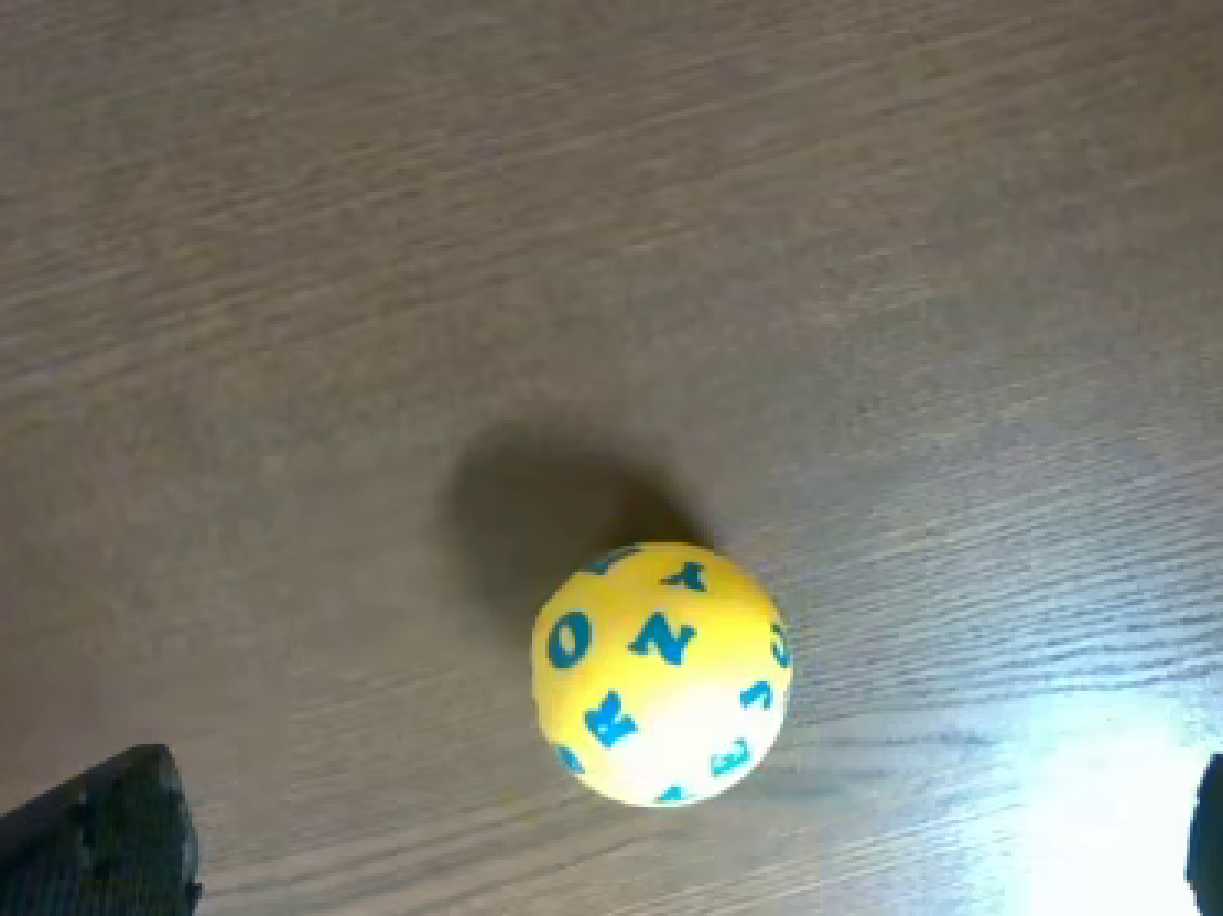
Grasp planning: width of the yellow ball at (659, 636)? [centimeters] 6.2 centimeters
